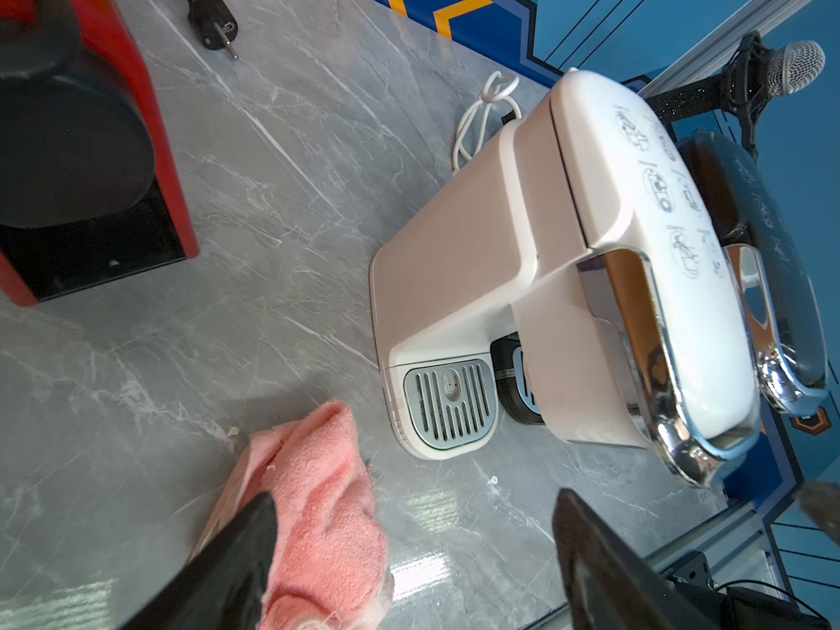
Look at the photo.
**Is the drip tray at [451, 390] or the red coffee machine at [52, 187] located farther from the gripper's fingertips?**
drip tray

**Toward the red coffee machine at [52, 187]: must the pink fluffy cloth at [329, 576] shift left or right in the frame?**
left

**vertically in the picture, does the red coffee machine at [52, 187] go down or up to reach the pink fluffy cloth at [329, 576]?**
down

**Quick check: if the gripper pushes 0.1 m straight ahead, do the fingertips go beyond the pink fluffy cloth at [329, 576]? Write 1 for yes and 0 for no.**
1

